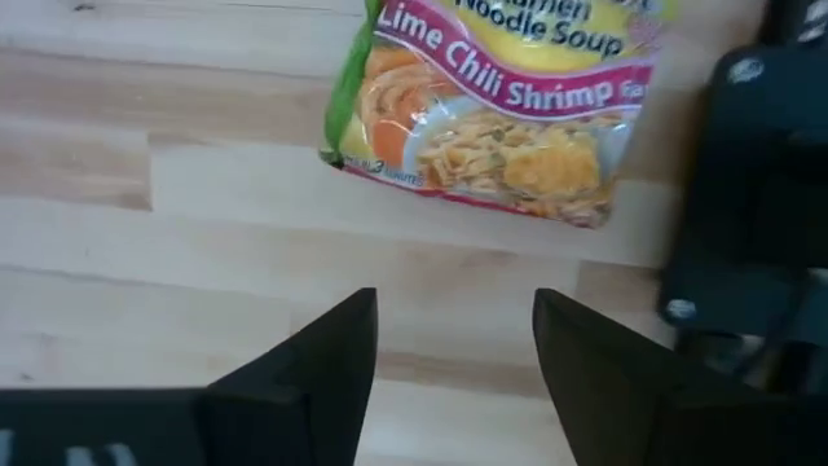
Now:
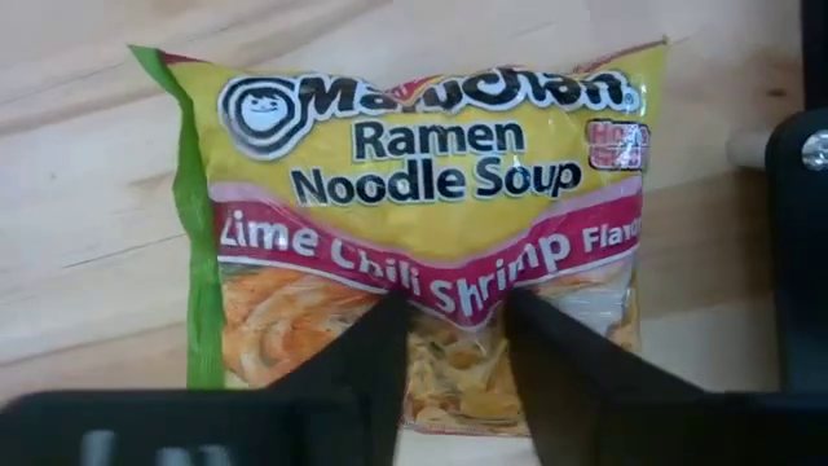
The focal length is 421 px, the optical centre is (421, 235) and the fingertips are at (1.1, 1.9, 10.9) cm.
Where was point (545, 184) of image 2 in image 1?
[594, 46]
